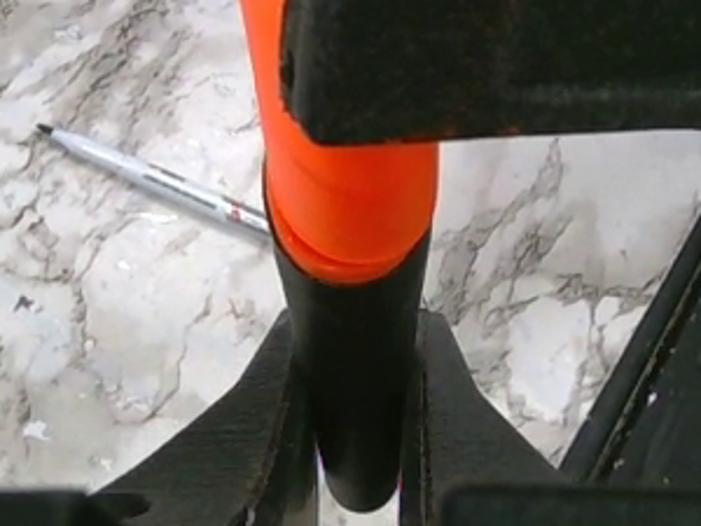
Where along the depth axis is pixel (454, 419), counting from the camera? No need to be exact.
around 98 mm

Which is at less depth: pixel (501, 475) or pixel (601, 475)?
pixel (501, 475)

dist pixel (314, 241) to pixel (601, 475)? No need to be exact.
around 345 mm

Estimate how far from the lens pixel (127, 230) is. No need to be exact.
around 369 mm

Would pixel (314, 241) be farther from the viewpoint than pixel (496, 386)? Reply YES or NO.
NO

